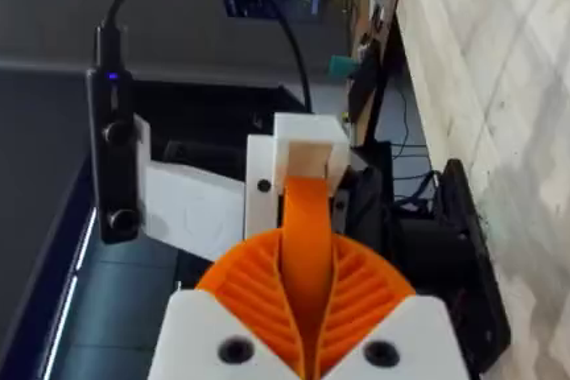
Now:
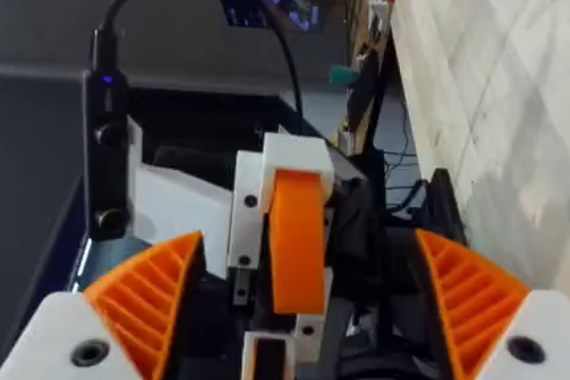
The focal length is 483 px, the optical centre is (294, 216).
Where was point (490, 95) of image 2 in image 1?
[507, 84]
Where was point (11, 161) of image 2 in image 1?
[9, 156]
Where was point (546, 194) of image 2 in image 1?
out of view
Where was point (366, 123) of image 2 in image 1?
[367, 114]
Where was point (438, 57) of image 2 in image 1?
[449, 45]
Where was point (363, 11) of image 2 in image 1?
[364, 0]
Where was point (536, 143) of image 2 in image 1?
[559, 132]
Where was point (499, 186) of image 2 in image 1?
[518, 176]
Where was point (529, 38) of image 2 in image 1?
[551, 25]
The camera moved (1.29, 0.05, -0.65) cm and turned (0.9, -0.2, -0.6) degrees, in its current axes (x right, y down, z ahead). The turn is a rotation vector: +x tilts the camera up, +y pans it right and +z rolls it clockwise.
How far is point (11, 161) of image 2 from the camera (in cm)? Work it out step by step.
Same point in image 1: (9, 156)
Lens distortion: small
Without the rotation = (9, 156) rotated by (-0.9, 0.2, 0.6) degrees = (12, 161)
Disparity in x = 12 - 11 = 1 px, too small to triangulate
Depth ~ 269.1 cm
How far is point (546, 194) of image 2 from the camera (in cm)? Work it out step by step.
Same point in image 1: out of view, so can't triangulate
Depth ~ 29.6 cm
